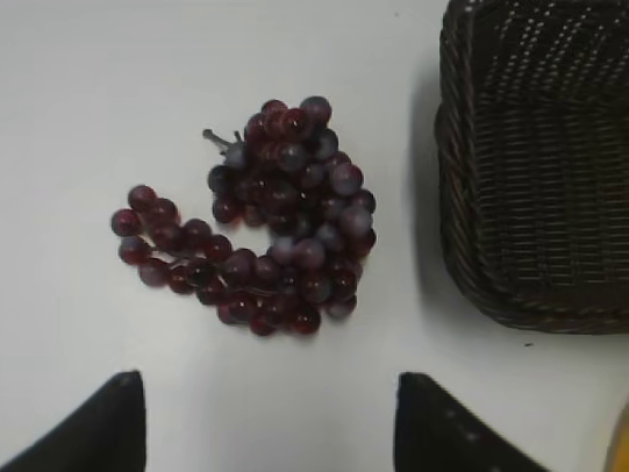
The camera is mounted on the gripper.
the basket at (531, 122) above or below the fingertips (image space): Above.
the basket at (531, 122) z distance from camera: 34.8 cm.
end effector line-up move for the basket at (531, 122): 16.0 cm to the right; 3.0 cm up.
